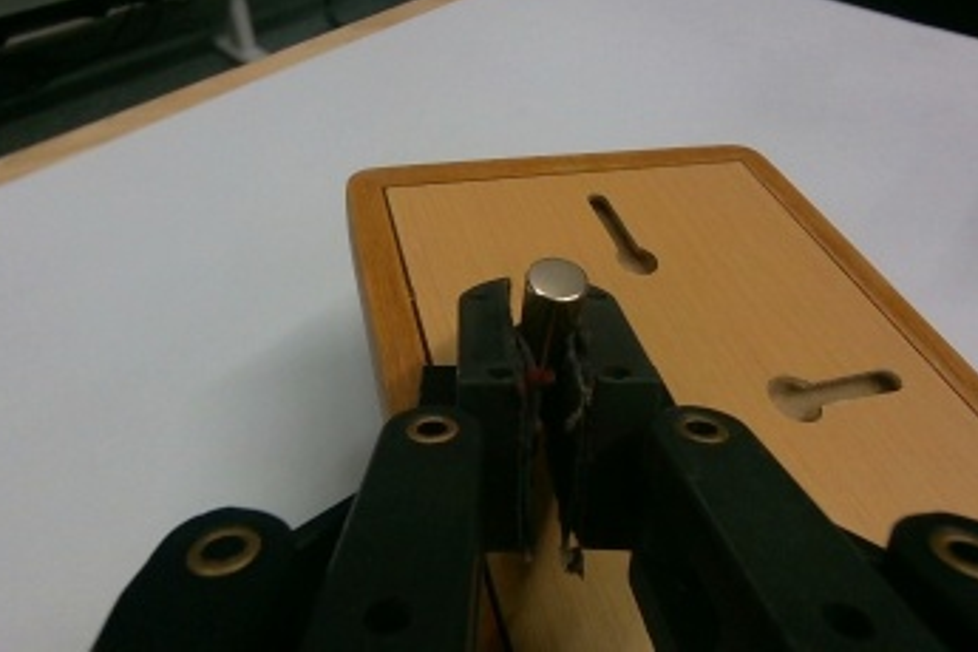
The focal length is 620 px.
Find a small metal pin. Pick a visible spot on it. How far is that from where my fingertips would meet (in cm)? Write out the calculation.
Where the fingertips would meet: pixel (526, 353), depth ≈ 11.4 cm
Small metal pin: pixel (554, 287), depth ≈ 9.0 cm
Forward = object depth - fingertip depth = 9.0 - 11.4 = -2.4 cm
Right of the fingertips ≈ 0.2 cm
Down from the fingertips ≈ -1.1 cm
Distance = √(forward² + right² + down²) = √((-2.4)² + 0.2² + (-1.1)²) = 2.6 cm
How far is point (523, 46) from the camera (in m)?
0.38
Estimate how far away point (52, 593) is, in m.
0.15
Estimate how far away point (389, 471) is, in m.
0.06
